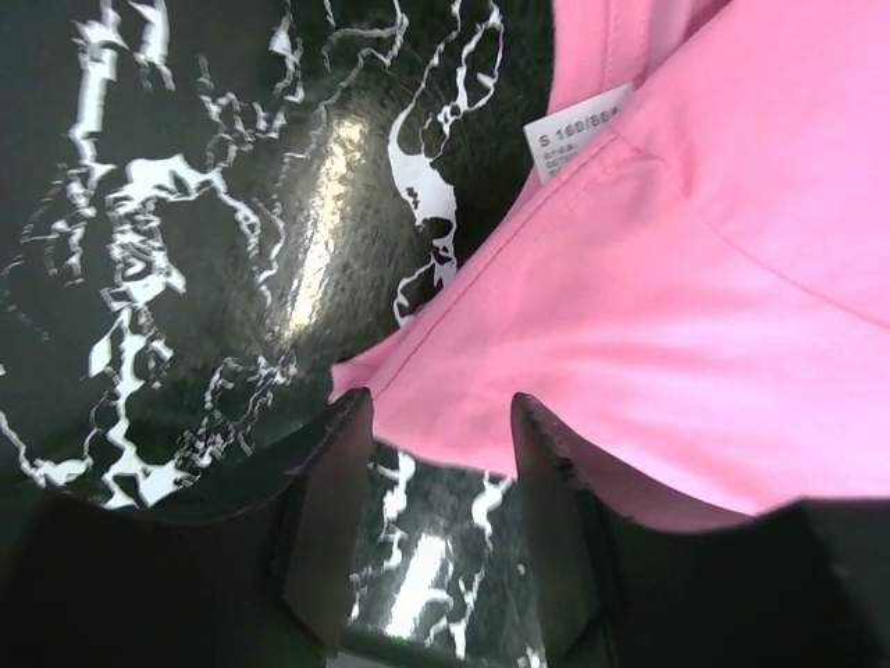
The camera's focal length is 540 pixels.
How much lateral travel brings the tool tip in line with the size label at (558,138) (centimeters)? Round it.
Right 3 cm.
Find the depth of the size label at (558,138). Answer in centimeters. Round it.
15 cm.
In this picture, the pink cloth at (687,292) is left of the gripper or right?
Right.
